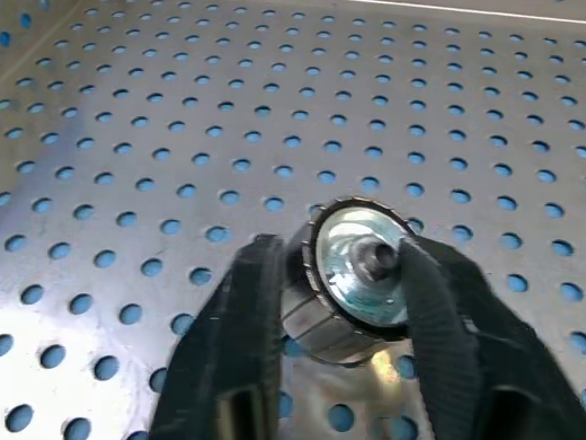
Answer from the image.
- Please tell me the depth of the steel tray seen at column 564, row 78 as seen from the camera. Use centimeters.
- 19.8 cm
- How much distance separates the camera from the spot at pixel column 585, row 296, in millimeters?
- 133 mm
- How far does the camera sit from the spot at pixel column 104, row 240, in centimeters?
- 14.0 cm
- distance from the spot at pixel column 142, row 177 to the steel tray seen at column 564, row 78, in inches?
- 7.3 in
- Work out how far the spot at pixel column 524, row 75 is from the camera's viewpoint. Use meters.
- 0.200 m
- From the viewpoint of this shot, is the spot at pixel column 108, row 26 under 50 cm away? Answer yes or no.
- yes
